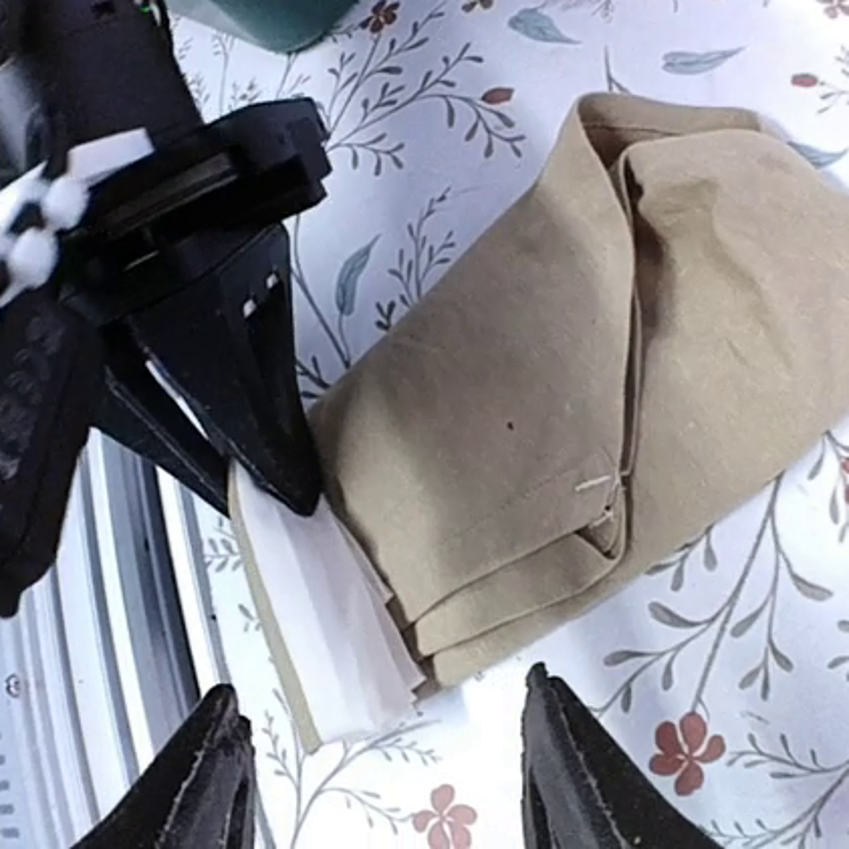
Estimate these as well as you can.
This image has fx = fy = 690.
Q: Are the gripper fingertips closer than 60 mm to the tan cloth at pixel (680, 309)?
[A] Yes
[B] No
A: B
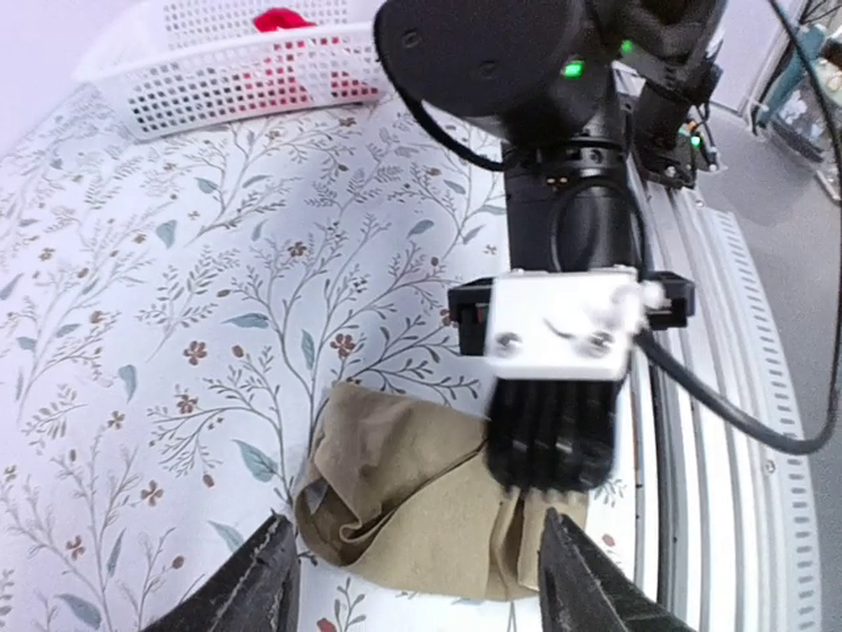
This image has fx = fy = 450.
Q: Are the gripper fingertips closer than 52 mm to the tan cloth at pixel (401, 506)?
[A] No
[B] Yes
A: A
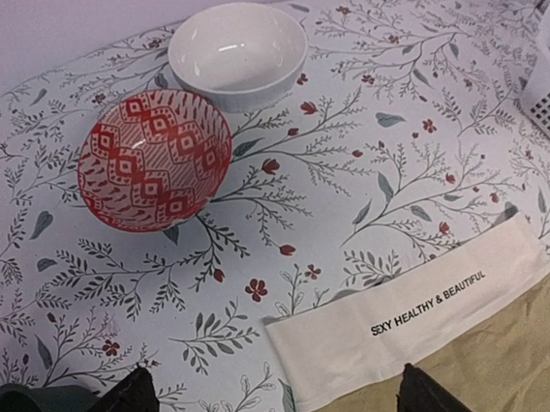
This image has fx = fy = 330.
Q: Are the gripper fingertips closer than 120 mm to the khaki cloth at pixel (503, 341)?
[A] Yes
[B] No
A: B
